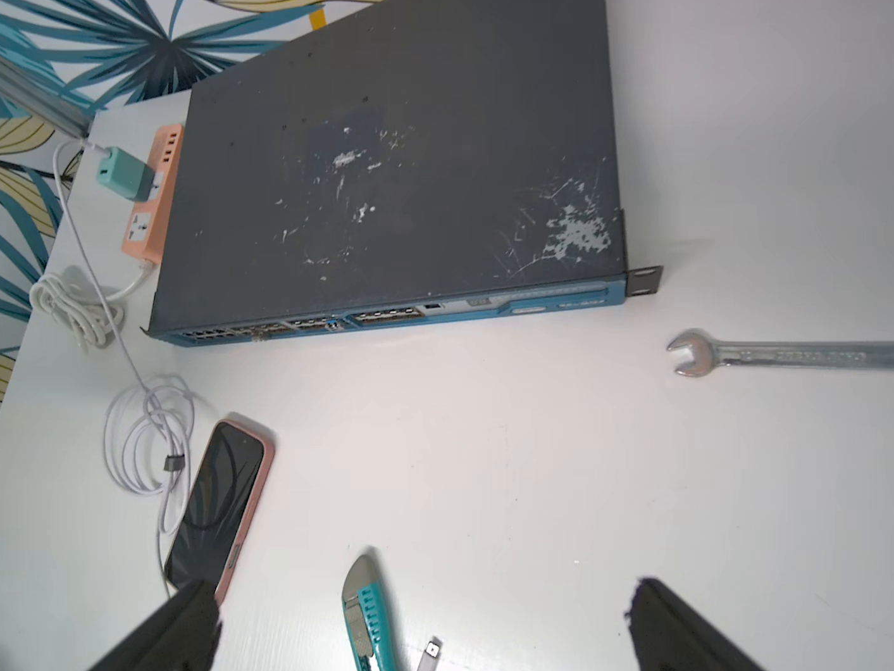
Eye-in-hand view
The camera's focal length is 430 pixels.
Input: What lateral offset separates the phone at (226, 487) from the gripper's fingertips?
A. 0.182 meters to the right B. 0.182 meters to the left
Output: B. 0.182 meters to the left
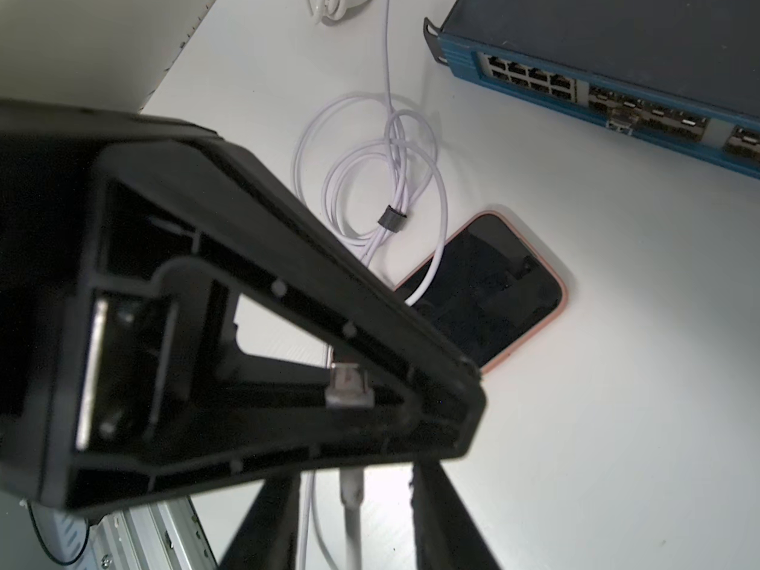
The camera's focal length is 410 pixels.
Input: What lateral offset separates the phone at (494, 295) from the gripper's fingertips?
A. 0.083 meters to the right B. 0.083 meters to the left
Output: A. 0.083 meters to the right
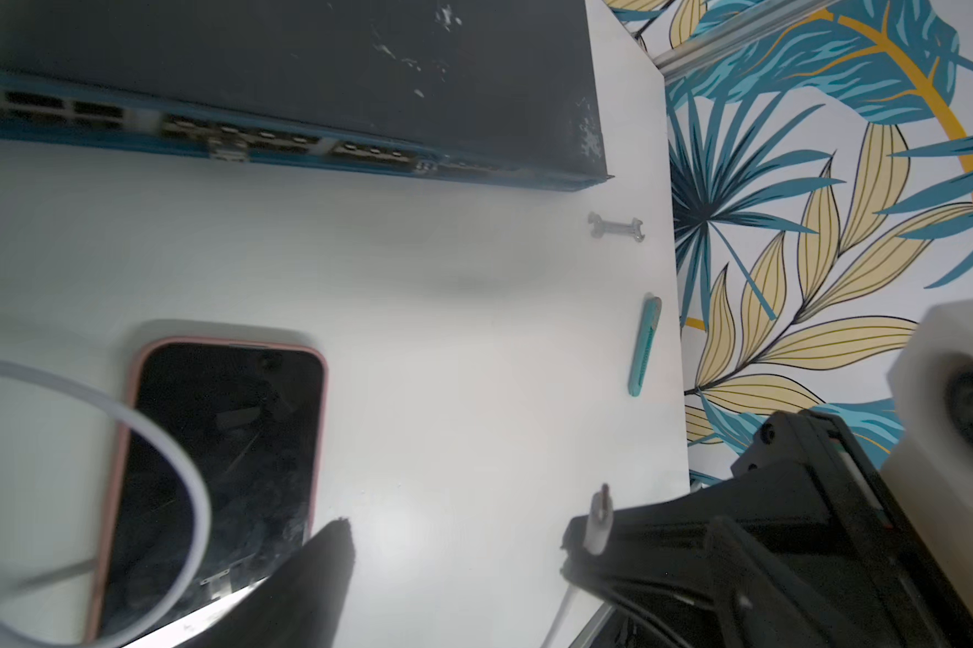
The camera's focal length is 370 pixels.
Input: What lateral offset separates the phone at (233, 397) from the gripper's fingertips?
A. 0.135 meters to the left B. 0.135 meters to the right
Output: A. 0.135 meters to the left
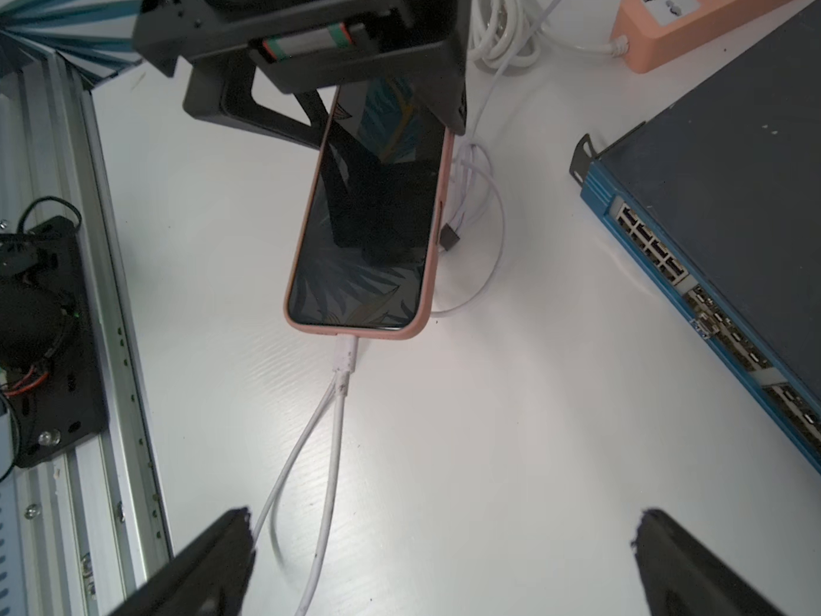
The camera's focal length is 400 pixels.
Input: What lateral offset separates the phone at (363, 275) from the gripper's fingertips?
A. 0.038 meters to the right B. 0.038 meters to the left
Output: B. 0.038 meters to the left
